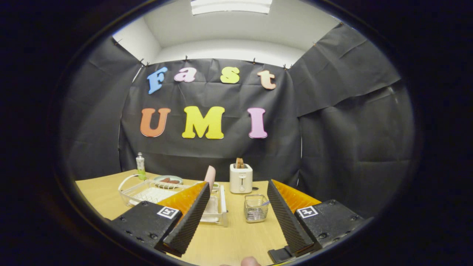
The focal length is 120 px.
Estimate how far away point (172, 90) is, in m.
0.912
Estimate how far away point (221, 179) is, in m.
0.898
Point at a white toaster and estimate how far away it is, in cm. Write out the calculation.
Location: (240, 174)
Opposite edges: (229, 178), (252, 179)
Span in pixels = sqrt((252 - 229)**2 + (179 - 178)**2) = 23 px
Actual span ~ 12.0 cm
Depth = focal length * actual span / span in pixels = 120 * 12.0 / 23 = 62.6 cm
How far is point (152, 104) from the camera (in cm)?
86.1
